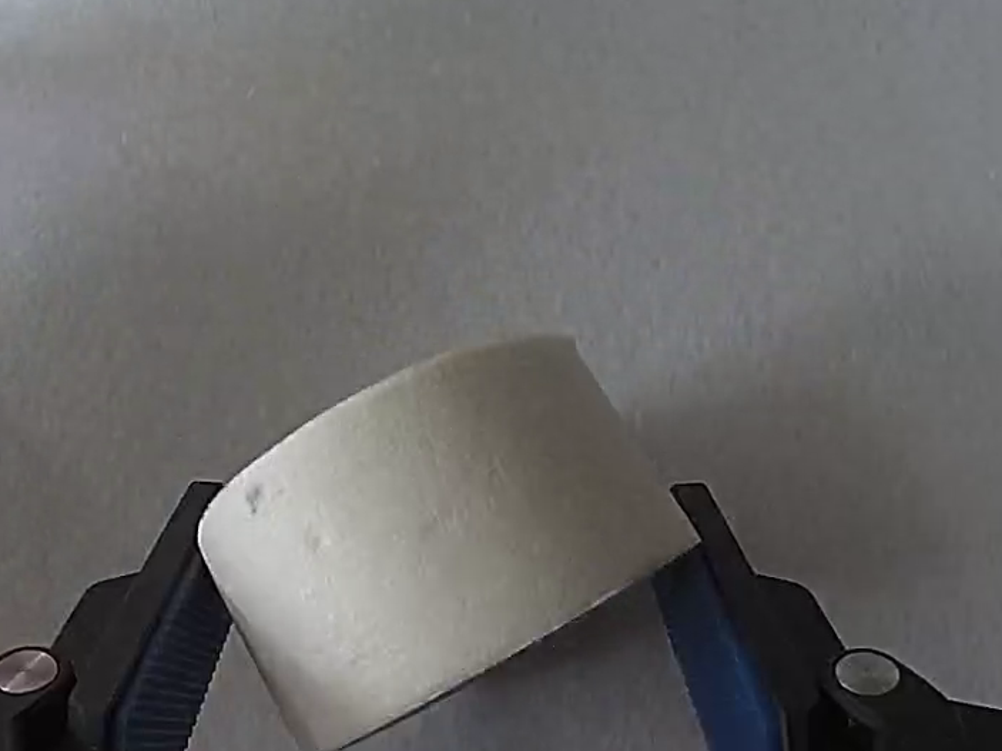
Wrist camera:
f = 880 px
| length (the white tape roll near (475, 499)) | 5 cm |
